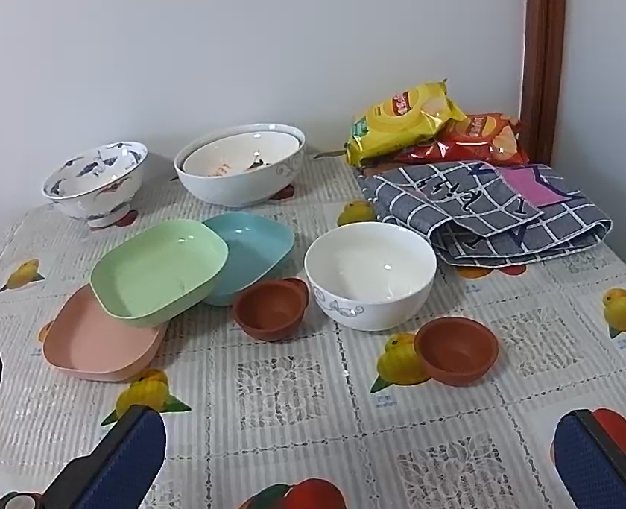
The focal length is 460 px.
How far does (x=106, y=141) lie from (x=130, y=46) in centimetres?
16.9

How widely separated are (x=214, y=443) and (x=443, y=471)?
0.18m

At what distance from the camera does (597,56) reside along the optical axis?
0.58 metres

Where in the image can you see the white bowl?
(371,285)

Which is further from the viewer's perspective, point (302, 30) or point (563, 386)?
point (302, 30)

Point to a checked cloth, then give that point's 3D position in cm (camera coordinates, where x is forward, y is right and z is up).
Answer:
[489,212], at (52.3, 21.1, 5.2)

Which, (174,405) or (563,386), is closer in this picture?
(563,386)

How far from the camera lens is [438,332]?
386mm

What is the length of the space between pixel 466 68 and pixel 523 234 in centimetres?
39.3

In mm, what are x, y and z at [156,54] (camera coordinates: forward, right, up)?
(664, -259, 323)

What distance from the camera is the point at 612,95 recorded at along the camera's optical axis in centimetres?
56.5

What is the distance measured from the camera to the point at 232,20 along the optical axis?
65.4 cm

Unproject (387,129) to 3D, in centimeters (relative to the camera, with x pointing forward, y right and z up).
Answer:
(64.8, 10.7, 18.3)

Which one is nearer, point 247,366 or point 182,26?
point 247,366

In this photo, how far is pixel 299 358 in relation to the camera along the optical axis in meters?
0.41

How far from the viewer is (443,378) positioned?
1.145ft

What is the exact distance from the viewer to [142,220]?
2.146ft

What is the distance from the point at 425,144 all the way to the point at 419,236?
0.27 metres

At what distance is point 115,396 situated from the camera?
394 millimetres
